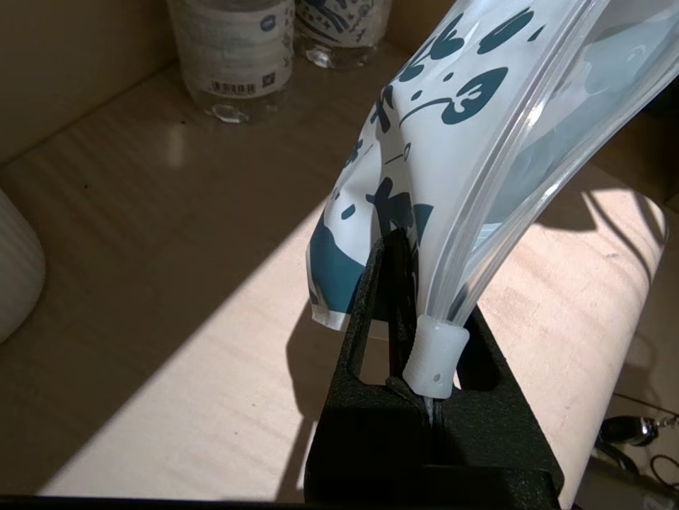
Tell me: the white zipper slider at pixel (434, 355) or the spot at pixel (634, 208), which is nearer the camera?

white zipper slider at pixel (434, 355)

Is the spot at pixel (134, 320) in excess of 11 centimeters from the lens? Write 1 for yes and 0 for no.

1

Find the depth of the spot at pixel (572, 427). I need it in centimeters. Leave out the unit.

23.8

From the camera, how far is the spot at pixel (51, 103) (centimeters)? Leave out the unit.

26.8

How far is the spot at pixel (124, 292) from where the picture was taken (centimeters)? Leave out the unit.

23.6

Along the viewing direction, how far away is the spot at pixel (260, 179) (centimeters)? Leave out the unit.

28.6

